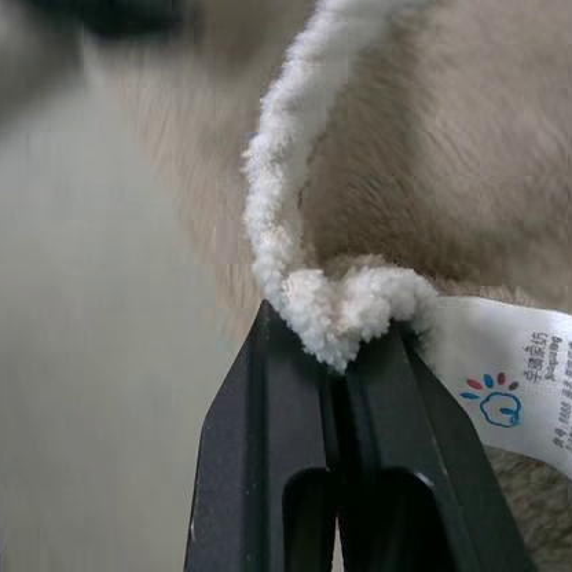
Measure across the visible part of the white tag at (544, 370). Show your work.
Real span ≈ 2.4 cm
Opposite edges: (520, 453), (561, 313)
Apparent span = √((561 - 520)² + (453 - 313)²) = 146 px
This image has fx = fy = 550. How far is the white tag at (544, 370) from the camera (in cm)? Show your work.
Distance from the camera = focal length × real span / apparent span = 550 × 2.4 / 146 = 9.0 cm
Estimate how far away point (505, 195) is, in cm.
9.2
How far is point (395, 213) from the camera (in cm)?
9.2
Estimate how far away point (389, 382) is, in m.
0.066
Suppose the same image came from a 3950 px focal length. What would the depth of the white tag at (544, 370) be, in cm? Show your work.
Distance from the camera = focal length × real span / apparent span = 3950 × 2.4 / 146 = 64.9 cm
